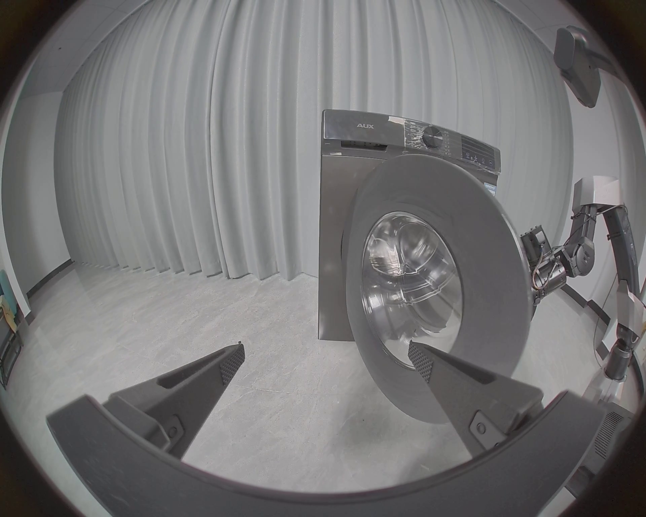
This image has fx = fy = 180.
How far is the spot at (177, 166) from where the picture was taken?
Answer: Roughly 81.9 cm
What is the direct line distance between the spot at (463, 160) and the spot at (177, 166)?
Answer: Roughly 141.4 cm
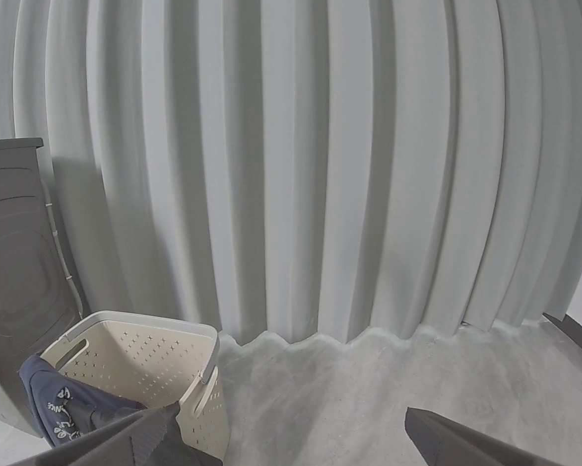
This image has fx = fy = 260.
How far is the basket seen at (140, 362) from where the picture was taken?
Answer: Roughly 56.3 cm
What is the direct line distance between the spot at (99, 125) and the basket seen at (140, 362)?
Answer: Roughly 72.1 cm
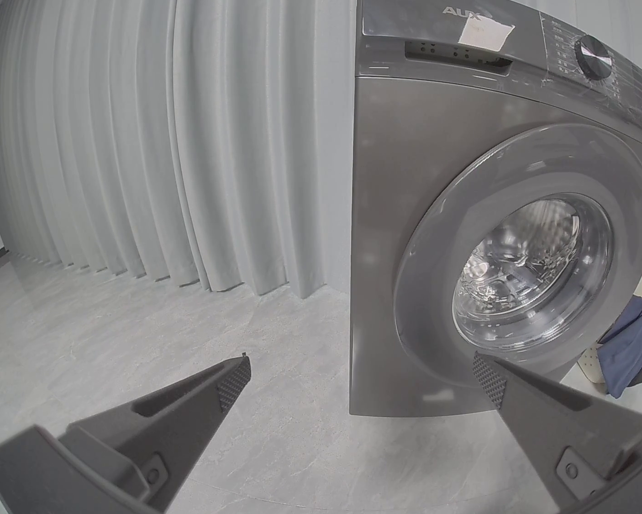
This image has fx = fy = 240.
How far is the spot at (492, 196) from where the picture was taken?
Answer: Roughly 21.7 cm
What is the direct line distance between the spot at (286, 29) and the spot at (512, 202)?
Answer: Roughly 76.0 cm
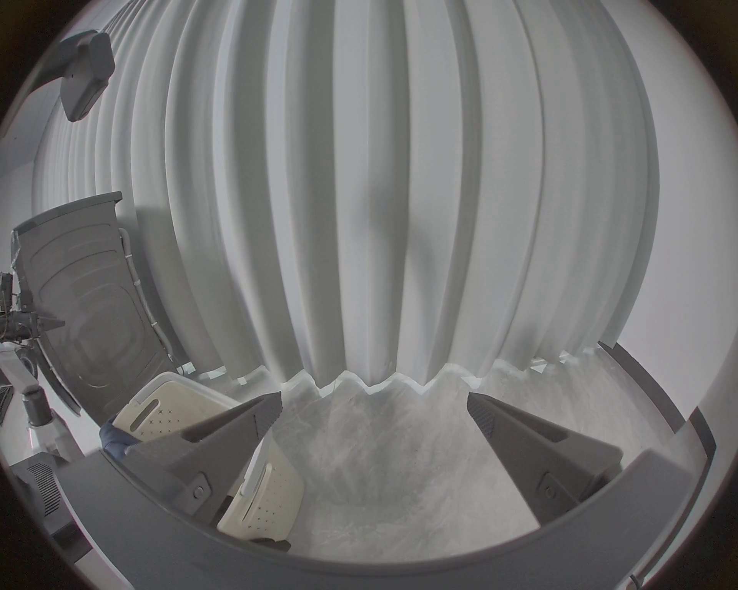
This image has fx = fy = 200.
How far is the spot at (236, 310) from where the picture was taken?
Answer: Roughly 67.1 cm
What is the direct line distance between the spot at (236, 310) and the spot at (306, 230)?
Answer: Roughly 44.2 cm
